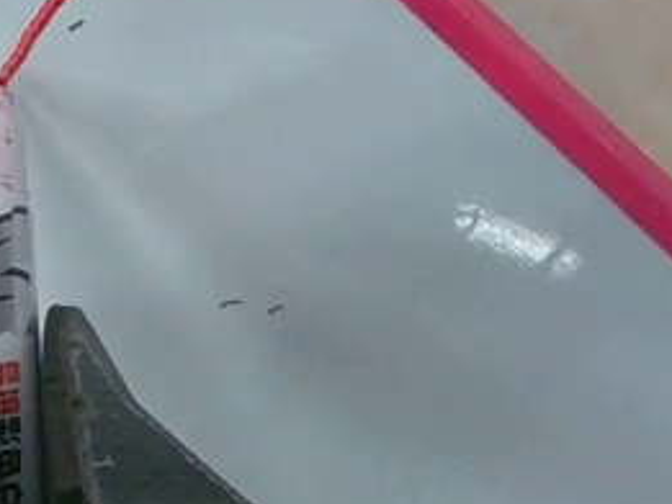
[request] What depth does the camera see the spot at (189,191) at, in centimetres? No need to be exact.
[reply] about 18cm
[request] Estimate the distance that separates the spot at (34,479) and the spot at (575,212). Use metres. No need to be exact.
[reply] about 0.09m
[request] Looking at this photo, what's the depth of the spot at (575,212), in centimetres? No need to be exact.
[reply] about 16cm
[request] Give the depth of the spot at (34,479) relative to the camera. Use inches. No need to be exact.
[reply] about 4in
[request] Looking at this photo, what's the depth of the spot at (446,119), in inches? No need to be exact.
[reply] about 6in
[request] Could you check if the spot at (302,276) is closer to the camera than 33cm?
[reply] yep
